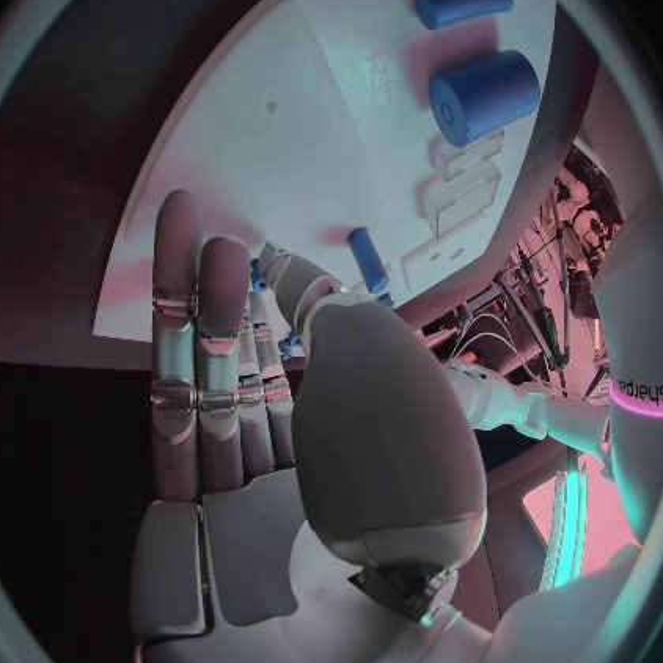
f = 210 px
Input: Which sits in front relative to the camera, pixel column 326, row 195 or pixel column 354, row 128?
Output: pixel column 354, row 128
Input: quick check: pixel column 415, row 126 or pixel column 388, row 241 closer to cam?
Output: pixel column 415, row 126
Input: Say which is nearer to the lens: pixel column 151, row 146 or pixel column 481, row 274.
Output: pixel column 151, row 146
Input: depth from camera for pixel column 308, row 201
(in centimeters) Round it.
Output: roughly 12cm
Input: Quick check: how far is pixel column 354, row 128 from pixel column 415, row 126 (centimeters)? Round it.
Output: roughly 4cm
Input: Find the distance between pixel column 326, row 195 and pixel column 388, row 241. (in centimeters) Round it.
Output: roughly 9cm
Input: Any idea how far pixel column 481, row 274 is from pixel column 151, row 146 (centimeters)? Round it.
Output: roughly 62cm
